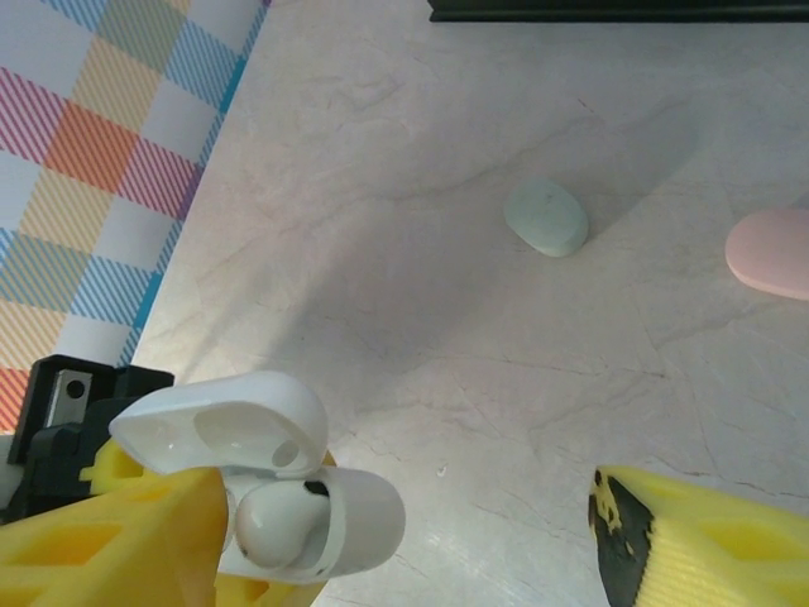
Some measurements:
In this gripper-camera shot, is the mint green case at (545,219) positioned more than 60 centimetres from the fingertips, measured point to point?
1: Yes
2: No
2
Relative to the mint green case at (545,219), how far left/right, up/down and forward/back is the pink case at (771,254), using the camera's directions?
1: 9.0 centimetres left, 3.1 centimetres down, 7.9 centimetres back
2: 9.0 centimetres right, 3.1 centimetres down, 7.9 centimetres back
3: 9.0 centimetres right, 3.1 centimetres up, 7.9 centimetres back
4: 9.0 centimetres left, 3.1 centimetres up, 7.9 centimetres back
2
